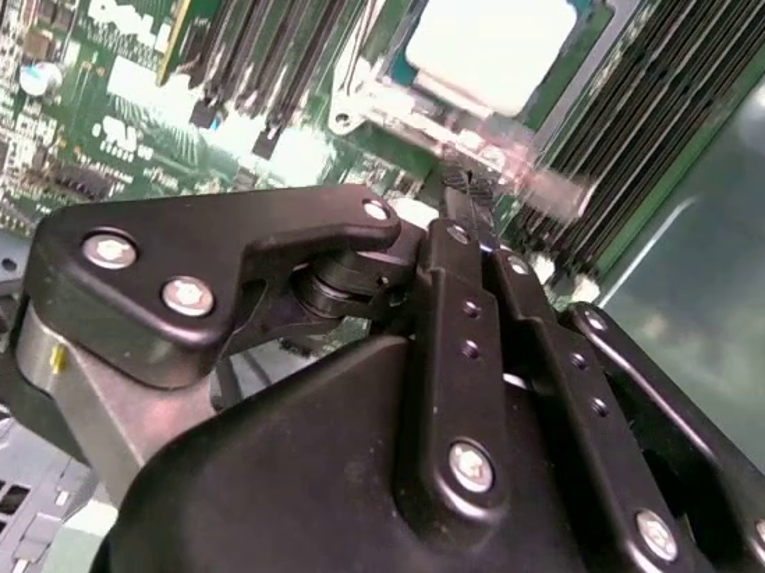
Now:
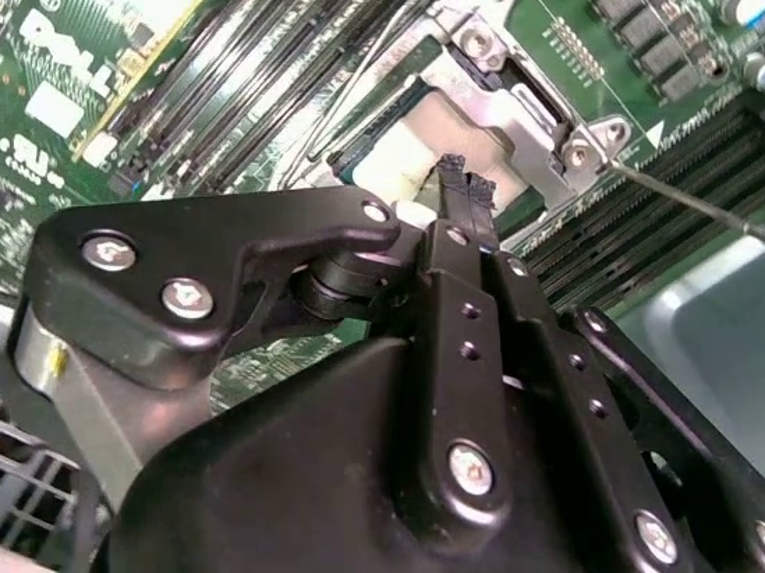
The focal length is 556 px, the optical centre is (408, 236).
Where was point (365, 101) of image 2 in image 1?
out of view
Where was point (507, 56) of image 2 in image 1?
out of view
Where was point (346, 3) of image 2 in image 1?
out of view
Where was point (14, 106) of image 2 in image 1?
[98, 89]
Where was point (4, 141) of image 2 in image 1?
[96, 127]
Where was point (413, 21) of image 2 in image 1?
out of view
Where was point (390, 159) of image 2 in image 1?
[437, 28]
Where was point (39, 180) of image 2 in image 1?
[132, 157]
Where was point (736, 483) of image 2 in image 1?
on the gripper
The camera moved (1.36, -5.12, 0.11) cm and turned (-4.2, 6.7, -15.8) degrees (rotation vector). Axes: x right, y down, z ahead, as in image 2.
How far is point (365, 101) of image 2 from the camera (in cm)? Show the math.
Same point in image 1: out of view, so can't triangulate
Depth by eye ≈ 16.0 cm
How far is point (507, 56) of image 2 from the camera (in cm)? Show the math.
Same point in image 1: out of view, so can't triangulate
Depth by eye ≈ 15.4 cm
